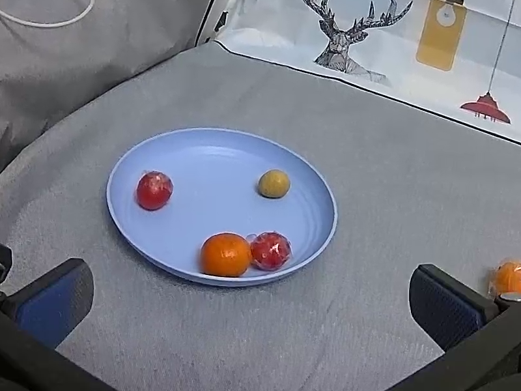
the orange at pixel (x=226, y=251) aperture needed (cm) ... 4
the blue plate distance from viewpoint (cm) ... 47
